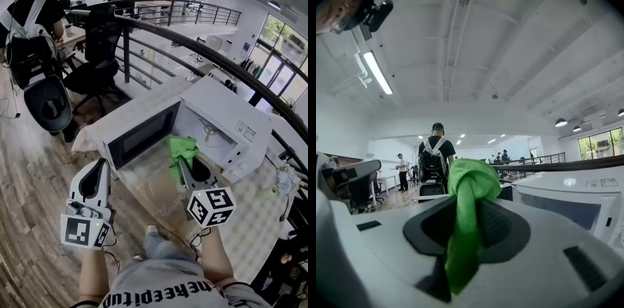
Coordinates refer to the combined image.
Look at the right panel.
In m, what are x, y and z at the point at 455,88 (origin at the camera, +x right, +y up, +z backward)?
(-0.466, 2.105, -2.489)

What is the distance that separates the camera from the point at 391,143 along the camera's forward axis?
3.37m

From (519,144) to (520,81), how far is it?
3.51 metres

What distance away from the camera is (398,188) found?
3424mm

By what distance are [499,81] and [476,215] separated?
349.9 centimetres

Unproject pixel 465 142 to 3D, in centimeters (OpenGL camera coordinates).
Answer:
(-24.0, 62.8, -476.7)

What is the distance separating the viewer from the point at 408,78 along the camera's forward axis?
169.1 cm

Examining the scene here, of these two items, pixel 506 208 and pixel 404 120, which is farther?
pixel 404 120

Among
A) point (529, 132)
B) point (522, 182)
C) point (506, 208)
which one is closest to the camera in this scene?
point (506, 208)

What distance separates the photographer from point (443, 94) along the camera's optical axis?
2.65m

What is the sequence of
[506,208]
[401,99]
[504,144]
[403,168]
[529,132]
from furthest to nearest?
1. [504,144]
2. [529,132]
3. [403,168]
4. [401,99]
5. [506,208]

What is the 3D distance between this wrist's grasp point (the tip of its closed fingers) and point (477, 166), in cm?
3.9

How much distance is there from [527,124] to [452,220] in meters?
5.00

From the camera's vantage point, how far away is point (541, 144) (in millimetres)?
4187

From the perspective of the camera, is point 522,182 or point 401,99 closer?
point 522,182

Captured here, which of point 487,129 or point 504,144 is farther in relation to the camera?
point 504,144

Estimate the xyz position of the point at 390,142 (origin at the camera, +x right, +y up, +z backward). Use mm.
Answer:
(-3673, 521, -3340)

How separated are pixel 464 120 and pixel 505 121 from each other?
5.892ft

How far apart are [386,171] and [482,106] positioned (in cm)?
492.4

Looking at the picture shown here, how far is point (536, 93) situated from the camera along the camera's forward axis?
2706mm

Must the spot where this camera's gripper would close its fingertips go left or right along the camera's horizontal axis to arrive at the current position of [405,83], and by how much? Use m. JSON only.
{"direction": "left", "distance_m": 1.823}

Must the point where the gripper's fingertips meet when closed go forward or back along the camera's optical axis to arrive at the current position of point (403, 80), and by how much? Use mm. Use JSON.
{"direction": "forward", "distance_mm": 1585}

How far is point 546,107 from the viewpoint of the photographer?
11.052 ft

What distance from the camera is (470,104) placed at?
3.26m

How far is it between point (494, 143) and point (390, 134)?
4876mm

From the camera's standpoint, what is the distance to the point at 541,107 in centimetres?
341.5

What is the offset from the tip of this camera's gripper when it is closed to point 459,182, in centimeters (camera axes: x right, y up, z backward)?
(-0.3, 1.6, 0.7)
